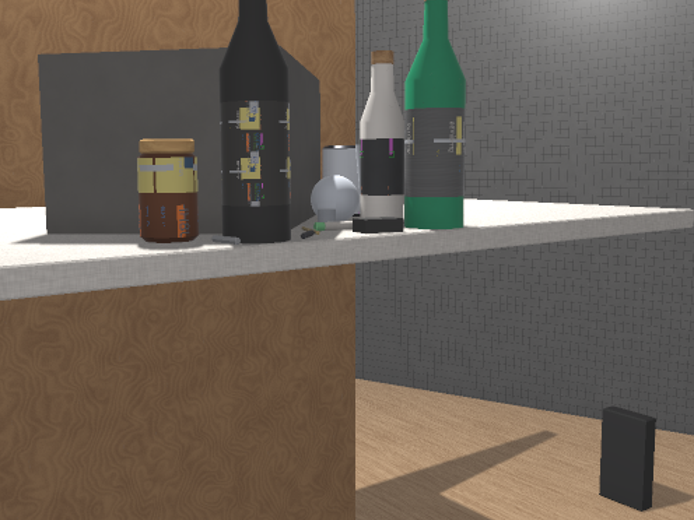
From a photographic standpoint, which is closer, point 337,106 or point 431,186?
point 431,186

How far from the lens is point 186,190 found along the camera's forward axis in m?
0.819

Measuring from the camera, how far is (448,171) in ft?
3.154

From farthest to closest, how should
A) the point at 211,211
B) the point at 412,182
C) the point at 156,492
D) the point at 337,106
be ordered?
1. the point at 337,106
2. the point at 156,492
3. the point at 412,182
4. the point at 211,211

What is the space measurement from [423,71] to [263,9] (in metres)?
0.235

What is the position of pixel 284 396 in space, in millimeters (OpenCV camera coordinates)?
(-159, 348, 1949)

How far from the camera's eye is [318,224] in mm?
946

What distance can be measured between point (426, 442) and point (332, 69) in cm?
151.5

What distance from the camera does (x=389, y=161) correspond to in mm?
1022

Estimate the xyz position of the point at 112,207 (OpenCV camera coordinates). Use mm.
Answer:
(-288, -65, 924)

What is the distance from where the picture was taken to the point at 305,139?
3.633 ft

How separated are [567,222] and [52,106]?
0.711 meters

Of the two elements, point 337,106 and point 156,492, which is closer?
point 156,492

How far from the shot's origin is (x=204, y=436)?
1.816 meters

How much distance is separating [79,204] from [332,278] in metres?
1.124

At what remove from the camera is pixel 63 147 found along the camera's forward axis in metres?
0.919

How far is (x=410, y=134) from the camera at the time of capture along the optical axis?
3.185 feet
